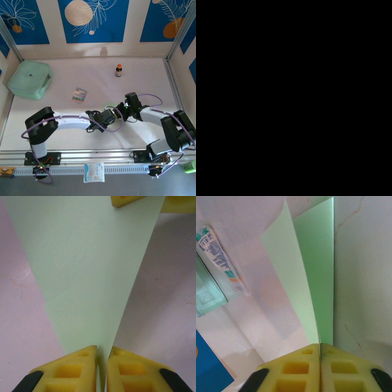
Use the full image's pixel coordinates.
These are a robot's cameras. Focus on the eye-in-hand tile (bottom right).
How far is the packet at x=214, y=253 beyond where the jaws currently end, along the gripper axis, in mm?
184 millimeters
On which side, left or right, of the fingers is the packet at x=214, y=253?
left
